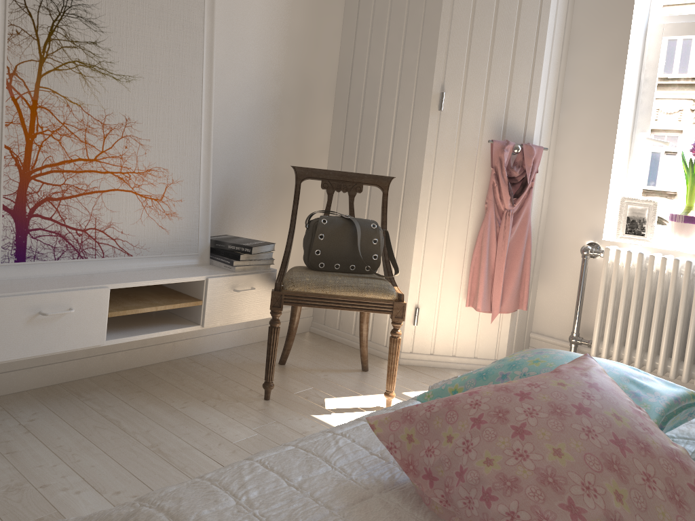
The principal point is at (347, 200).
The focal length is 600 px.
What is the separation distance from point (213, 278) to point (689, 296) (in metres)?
2.03

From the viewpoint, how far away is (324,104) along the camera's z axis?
124 inches

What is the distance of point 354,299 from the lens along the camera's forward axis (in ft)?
7.54

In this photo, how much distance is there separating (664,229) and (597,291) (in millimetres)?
459

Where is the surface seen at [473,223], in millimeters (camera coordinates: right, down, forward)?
(603, 112, 2867)

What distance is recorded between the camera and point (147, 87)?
2.28m

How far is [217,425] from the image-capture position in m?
2.03

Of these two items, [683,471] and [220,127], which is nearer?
[683,471]

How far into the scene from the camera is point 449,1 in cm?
278

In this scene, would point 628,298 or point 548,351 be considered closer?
point 548,351

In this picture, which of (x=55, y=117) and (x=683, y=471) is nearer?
(x=683, y=471)

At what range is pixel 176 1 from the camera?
7.79 ft

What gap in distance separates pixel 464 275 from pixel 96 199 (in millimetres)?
1684

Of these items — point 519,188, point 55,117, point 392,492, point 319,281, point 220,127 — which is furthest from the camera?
point 519,188

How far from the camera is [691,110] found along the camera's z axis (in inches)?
115

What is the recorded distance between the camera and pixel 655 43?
3014 mm

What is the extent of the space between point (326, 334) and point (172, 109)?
146cm

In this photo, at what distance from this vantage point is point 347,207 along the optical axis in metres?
3.12

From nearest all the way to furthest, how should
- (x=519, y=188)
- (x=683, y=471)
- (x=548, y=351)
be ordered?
1. (x=683, y=471)
2. (x=548, y=351)
3. (x=519, y=188)

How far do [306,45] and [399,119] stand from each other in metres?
0.60

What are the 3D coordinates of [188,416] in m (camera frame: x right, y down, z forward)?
(-0.55, 0.75, 2.07)

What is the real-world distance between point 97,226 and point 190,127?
21.6 inches

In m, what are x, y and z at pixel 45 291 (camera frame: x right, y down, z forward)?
(-0.92, 0.28, 1.83)
